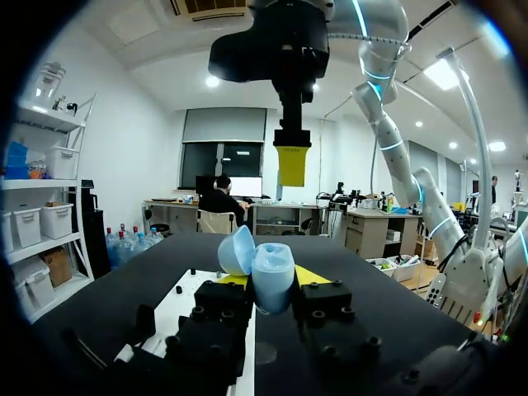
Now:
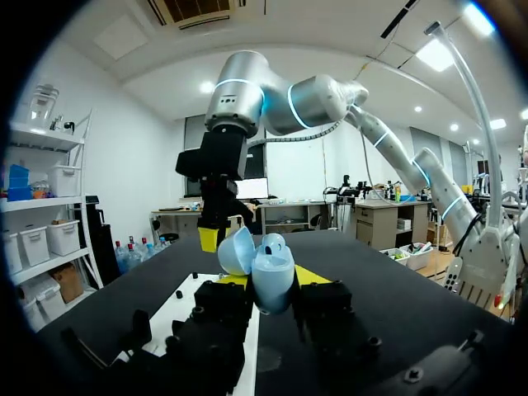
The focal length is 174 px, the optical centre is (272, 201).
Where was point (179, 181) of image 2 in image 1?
[174, 173]
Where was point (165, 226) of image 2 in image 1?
[156, 216]
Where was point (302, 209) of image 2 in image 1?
[294, 212]
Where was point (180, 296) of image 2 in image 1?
[179, 291]
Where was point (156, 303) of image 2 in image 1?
[156, 297]
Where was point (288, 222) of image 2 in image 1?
[279, 223]
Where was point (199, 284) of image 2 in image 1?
[198, 282]
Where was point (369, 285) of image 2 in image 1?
[356, 292]
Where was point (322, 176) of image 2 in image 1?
[316, 181]
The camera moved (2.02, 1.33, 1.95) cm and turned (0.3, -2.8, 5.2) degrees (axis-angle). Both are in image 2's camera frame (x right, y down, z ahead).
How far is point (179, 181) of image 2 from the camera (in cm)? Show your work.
In image 1: (174, 173)
Lens distortion: too large to triangulate
Depth ≈ 283.1 cm
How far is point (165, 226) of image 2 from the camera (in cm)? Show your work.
In image 1: (156, 216)
Lens distortion: too large to triangulate
Depth ≈ 264.8 cm
